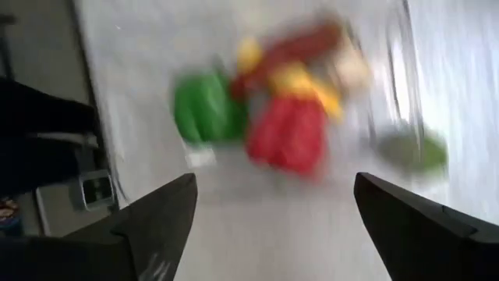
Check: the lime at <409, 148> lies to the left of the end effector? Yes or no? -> no
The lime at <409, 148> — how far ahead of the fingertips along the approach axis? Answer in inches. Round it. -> 6 in
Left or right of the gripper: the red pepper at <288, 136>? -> right
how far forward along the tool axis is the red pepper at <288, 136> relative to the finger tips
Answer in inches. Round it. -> 4 in
